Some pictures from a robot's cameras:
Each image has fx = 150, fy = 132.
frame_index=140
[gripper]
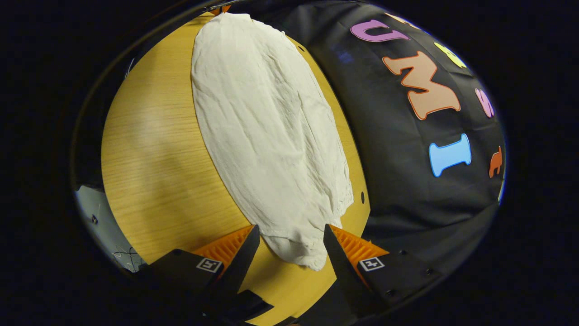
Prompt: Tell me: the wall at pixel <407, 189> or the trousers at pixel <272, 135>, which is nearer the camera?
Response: The trousers.

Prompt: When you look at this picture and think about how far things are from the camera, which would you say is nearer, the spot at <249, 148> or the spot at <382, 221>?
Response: The spot at <249, 148>.

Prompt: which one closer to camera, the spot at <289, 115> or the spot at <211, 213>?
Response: The spot at <211, 213>.

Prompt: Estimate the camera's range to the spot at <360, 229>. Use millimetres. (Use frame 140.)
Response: 467 mm.

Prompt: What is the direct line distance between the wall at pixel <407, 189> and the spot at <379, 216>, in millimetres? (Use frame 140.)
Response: 245 mm.

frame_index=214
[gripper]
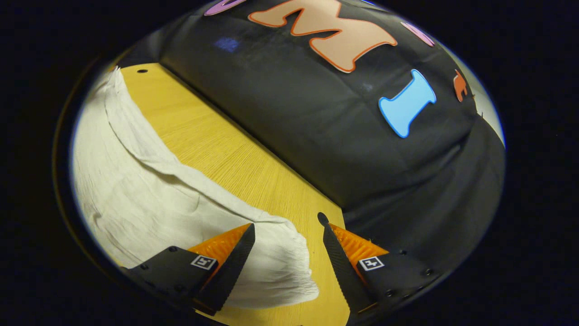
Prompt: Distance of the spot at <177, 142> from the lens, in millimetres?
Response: 193 mm.

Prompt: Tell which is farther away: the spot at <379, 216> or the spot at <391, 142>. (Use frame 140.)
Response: The spot at <379, 216>.

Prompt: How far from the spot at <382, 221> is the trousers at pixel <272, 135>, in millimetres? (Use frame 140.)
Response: 833 mm.

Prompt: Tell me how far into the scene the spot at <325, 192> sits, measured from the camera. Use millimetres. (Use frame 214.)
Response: 527 mm.

